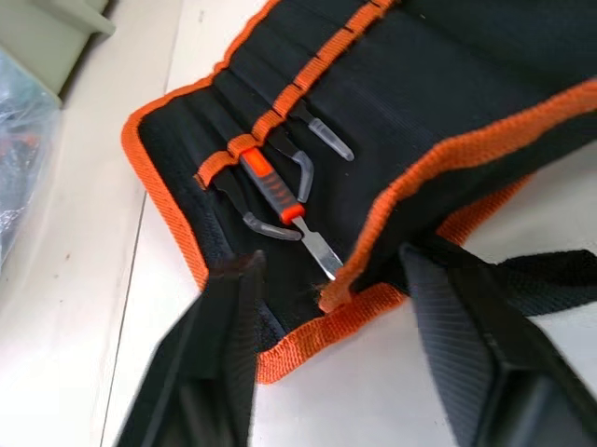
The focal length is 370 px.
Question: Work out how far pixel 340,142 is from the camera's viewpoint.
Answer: 14 centimeters.

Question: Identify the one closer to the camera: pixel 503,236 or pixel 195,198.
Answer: Pixel 503,236.

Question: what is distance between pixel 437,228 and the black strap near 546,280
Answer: 3 centimeters.

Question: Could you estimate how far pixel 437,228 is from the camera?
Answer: 10 centimeters.

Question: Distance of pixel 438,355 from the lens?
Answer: 8 centimeters.

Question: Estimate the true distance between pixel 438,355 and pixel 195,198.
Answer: 11 centimeters.

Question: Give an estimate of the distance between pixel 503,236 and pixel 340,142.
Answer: 6 centimeters.

